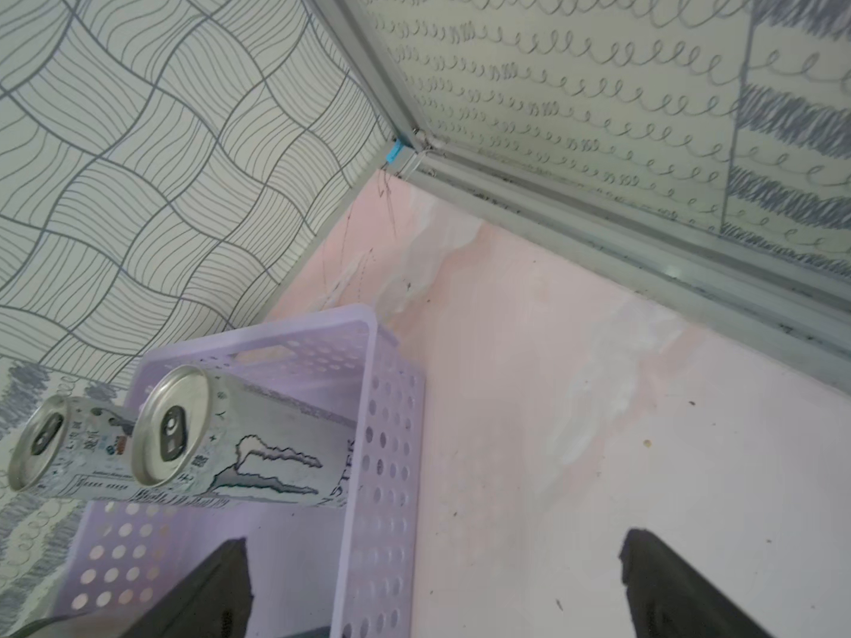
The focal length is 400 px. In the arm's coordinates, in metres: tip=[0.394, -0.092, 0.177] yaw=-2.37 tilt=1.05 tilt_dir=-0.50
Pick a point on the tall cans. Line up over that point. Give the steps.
Tall cans: at (250, 456)
Where the gripper would land: (571, 565)
Offset right in the picture ≈ -0.121 m
Offset up in the picture ≈ 0.041 m
Picture right, in the arm's axes = (cos(yaw), sin(yaw)) = (cos(-2.37), sin(-2.37)) = (-0.717, -0.697)
Picture up, in the arm's axes = (-sin(yaw), cos(yaw)) = (0.697, -0.717)
Move = offset right × picture right + offset up × picture up = -0.121 × (-0.717, -0.697) + 0.041 × (0.697, -0.717) = (0.115, 0.055) m
Target = tip + move = (0.394, -0.092) + (0.115, 0.055) = (0.509, -0.037) m
Length of the move = √(0.115² + 0.055²) = 0.127 m
Already lined up (within 0.02 m)? 0.127 ≥ 0.02, so no
